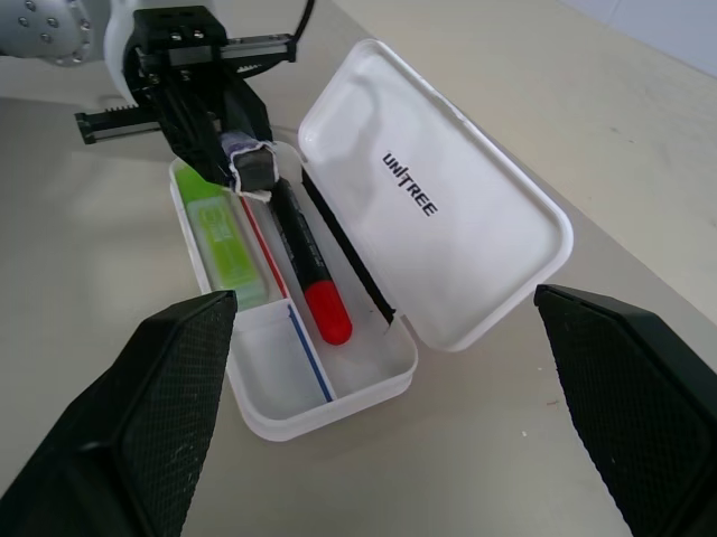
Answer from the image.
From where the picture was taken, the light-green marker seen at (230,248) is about 25 cm away.
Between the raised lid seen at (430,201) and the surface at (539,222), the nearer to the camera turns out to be the surface at (539,222).
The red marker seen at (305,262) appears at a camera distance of 25 cm.
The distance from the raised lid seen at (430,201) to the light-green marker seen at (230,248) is 11 cm.
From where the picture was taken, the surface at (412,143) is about 25 cm away.
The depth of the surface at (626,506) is 7 cm.
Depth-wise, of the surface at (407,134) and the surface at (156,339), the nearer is the surface at (156,339).
